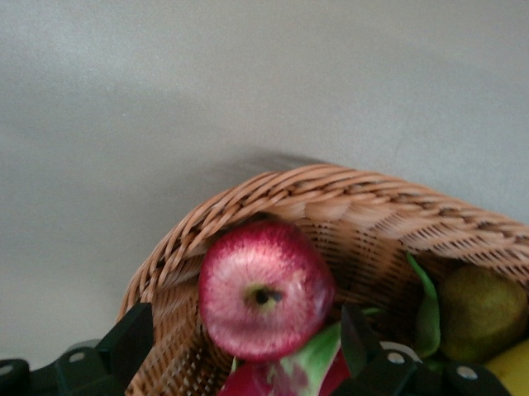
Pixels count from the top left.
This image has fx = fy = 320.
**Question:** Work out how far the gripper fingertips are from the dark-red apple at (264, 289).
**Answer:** 2.4 cm

